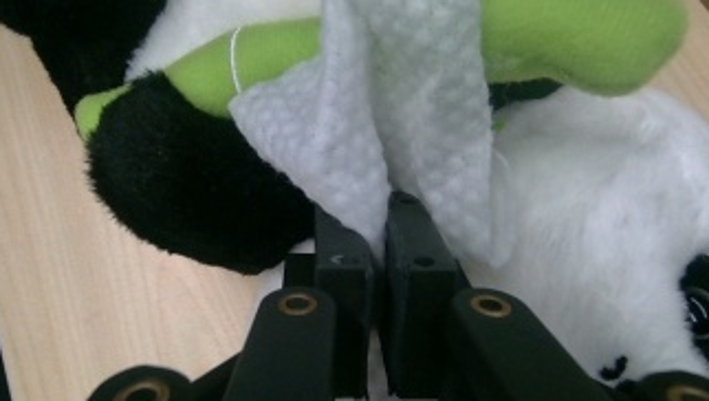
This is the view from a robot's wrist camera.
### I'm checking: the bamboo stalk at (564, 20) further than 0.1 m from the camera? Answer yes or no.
No

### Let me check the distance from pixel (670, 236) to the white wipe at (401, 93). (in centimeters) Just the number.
8.8

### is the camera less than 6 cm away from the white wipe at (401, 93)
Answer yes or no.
No

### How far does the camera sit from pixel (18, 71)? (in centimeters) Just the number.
20.8

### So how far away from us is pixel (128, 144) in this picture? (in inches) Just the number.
4.0

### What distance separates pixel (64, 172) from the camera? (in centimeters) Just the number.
19.5

